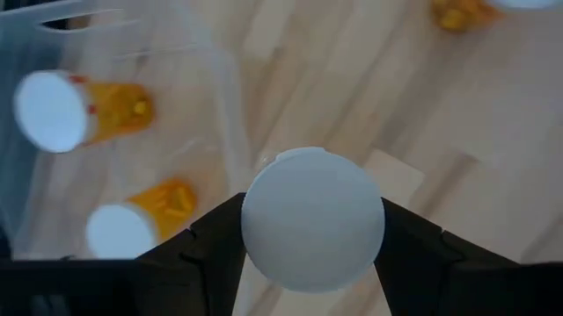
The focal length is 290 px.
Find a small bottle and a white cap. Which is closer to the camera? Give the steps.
Small bottle: pixel (460, 14), depth ≈ 17.0 cm
White cap: pixel (313, 219), depth ≈ 8.3 cm
Compare the depths: 8.3 < 17.0
Answer: white cap
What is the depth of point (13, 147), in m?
0.234
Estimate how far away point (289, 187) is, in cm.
8.4
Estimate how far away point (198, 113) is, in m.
0.216
